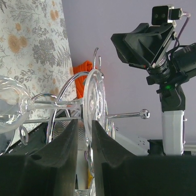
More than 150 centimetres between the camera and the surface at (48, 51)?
No
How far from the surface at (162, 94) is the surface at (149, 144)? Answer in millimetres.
222 millimetres
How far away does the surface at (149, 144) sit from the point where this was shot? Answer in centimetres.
60.9 centimetres
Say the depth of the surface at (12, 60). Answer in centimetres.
42.7 centimetres
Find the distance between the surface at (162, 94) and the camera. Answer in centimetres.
46.6 centimetres
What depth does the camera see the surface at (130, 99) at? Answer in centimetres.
88.2 centimetres
